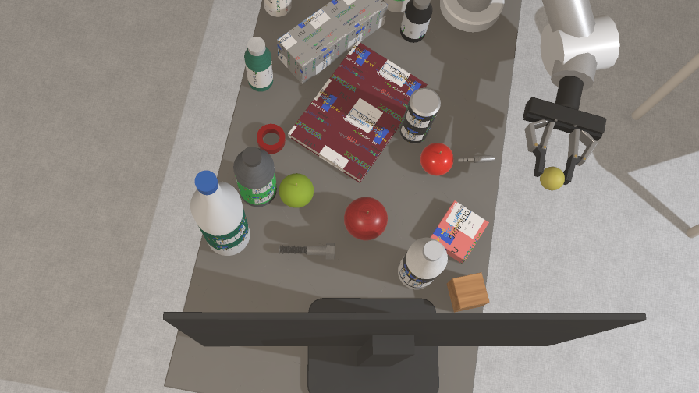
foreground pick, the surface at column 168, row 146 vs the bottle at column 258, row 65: the bottle at column 258, row 65
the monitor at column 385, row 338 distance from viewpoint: 92 centimeters
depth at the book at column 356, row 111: 130 centimeters
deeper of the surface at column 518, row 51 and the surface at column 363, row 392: the surface at column 518, row 51
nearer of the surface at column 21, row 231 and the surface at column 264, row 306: the surface at column 264, row 306
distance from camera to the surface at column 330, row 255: 121 centimeters
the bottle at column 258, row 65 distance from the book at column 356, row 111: 20 centimeters
